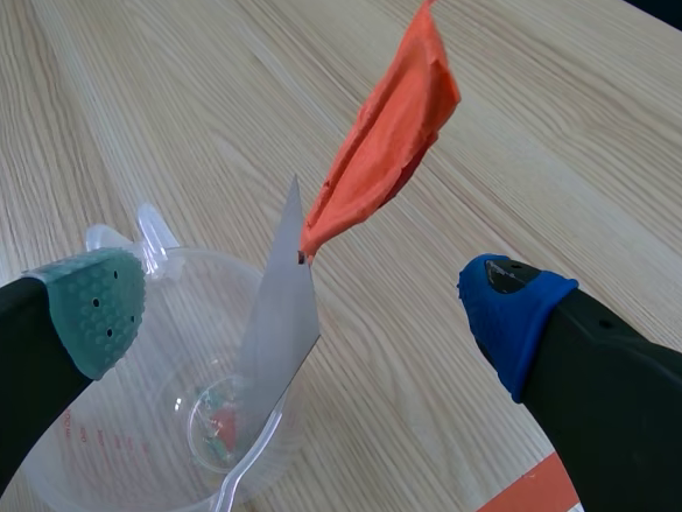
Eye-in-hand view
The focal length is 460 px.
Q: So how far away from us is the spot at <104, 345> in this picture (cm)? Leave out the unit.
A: 10.4
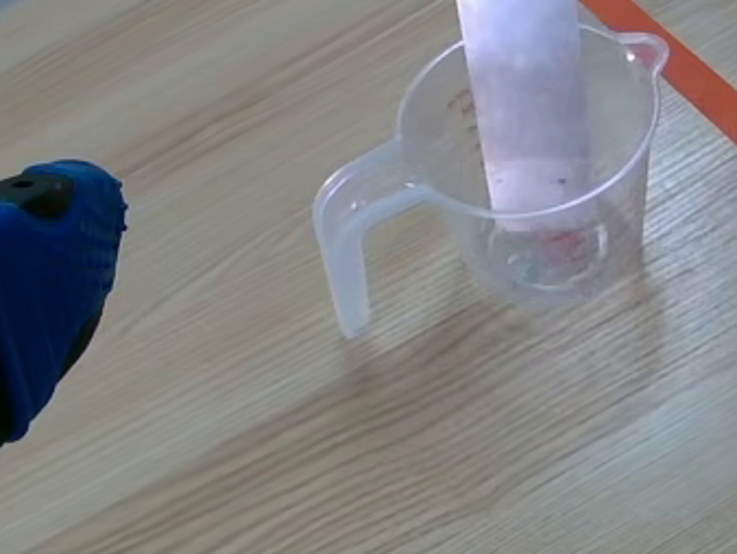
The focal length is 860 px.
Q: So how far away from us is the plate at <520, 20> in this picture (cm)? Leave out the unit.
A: 31.1
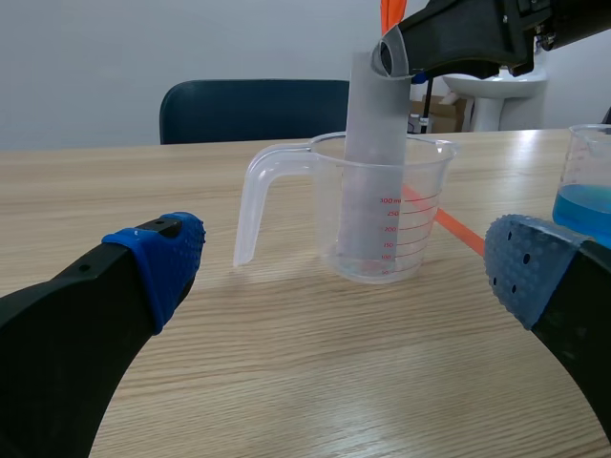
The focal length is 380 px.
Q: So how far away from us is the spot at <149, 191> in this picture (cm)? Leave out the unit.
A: 40.5
